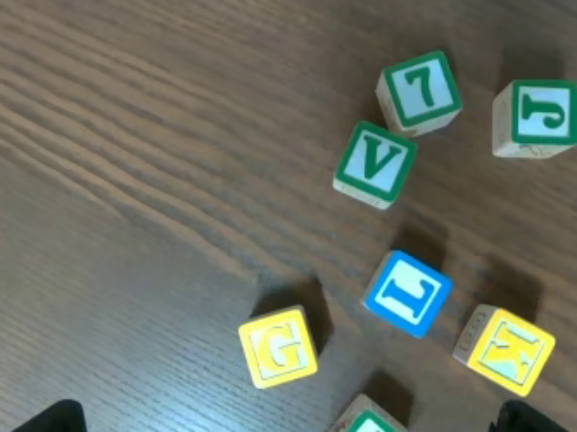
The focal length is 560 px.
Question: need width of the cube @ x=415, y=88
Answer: ~0.034 meters.

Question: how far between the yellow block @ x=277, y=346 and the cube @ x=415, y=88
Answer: ~0.134 meters.

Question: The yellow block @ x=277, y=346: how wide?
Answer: ~0.031 meters.

